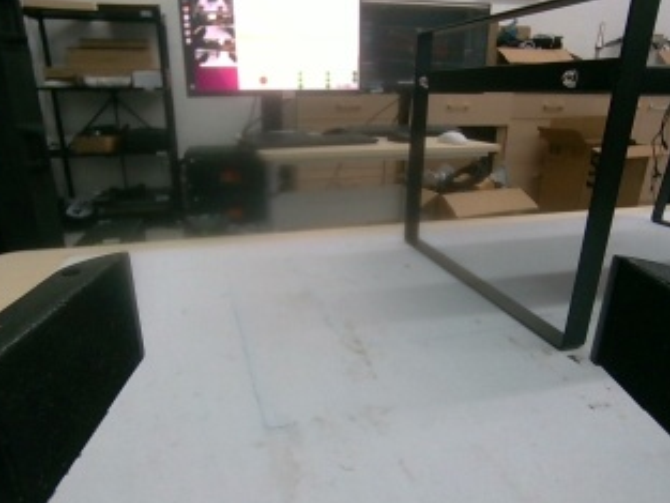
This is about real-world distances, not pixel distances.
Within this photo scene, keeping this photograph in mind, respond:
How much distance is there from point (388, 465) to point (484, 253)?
0.880 feet

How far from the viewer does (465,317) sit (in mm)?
297

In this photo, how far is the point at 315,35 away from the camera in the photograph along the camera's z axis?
1582mm

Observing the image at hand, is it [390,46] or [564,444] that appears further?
[390,46]

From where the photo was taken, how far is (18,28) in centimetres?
189.0

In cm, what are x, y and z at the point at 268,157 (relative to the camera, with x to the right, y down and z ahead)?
(-18.9, -26.7, 131.5)

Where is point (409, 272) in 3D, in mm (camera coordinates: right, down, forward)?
(59, 17, 369)

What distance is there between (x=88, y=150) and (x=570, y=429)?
2.899 metres

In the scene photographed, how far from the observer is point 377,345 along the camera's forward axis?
0.865 feet

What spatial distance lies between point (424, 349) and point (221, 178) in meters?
2.574

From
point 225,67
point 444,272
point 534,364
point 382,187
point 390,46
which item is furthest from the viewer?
point 382,187

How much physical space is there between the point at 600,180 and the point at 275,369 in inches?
7.34

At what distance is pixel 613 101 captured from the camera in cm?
21.6

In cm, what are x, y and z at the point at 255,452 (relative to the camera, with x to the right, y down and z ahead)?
(-3.2, 8.1, 18.6)

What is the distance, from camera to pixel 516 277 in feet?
1.189

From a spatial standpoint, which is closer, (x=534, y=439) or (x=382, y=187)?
(x=534, y=439)

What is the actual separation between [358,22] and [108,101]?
6.355 feet

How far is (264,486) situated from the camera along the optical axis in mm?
170

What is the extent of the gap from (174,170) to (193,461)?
282.1 cm

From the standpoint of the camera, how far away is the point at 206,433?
7.70 inches

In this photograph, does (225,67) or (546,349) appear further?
(225,67)

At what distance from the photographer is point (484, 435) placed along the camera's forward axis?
197 mm

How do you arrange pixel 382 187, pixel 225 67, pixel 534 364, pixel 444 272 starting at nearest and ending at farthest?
pixel 534 364
pixel 444 272
pixel 225 67
pixel 382 187
